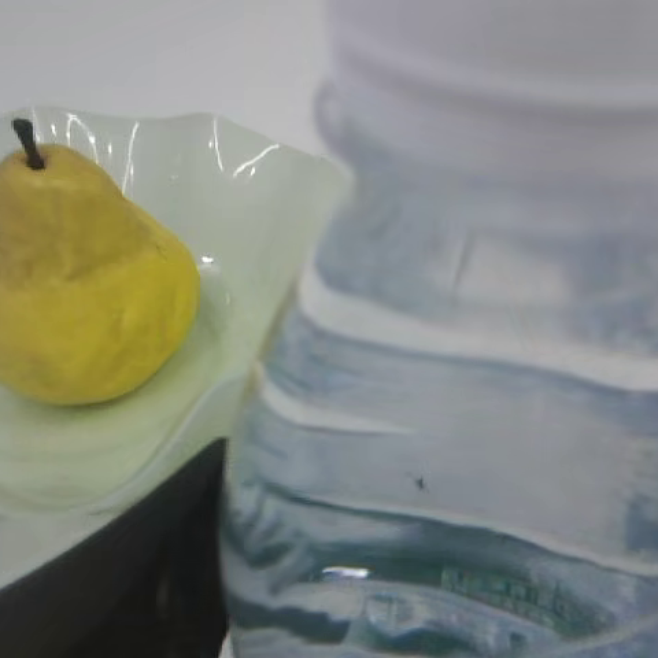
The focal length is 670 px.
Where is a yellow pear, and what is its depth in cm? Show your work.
Position in the image: (88, 287)
Edge pixels: (3, 383), (121, 195)
Apparent span = √((121 − 3)² + (383 − 195)²) = 222 px
True span ≈ 7.2 cm
Depth = focal length × true span / apparent span = 670 × 7.2 / 222 = 21.7 cm
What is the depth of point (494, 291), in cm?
32.1
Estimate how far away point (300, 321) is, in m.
0.275
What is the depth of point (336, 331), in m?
0.277
